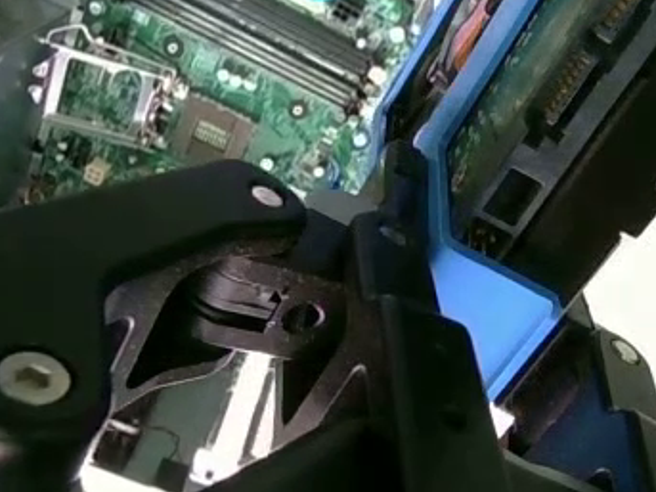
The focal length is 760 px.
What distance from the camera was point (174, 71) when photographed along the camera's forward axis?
0.433m

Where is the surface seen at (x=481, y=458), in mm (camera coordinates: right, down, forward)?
(16, 22, 78)

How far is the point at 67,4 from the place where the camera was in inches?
17.32

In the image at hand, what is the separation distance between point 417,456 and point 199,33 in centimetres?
38.0

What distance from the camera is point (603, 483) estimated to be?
99mm

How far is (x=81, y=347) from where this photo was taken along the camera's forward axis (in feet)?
0.247

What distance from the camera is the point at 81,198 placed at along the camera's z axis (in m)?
0.095

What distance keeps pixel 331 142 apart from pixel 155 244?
35.6 cm

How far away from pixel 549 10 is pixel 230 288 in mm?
74

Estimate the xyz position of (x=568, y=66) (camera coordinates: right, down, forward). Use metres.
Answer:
(0.039, -0.029, 0.119)

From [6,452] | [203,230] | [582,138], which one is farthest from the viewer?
[582,138]

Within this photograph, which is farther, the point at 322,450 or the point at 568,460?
the point at 568,460

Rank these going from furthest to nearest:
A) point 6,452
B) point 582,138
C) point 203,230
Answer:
1. point 582,138
2. point 203,230
3. point 6,452

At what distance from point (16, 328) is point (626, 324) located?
48.4cm

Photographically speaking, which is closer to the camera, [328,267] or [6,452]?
[6,452]

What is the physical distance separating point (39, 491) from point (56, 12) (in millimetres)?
410

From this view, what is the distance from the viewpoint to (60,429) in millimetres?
67

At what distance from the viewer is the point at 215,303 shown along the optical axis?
4.27 inches

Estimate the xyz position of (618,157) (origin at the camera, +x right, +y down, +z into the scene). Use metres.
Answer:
(0.047, -0.014, 0.119)

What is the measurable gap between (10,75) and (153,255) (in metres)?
0.346

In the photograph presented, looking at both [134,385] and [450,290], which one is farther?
[450,290]

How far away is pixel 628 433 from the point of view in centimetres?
9.7

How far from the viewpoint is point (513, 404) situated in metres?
0.132
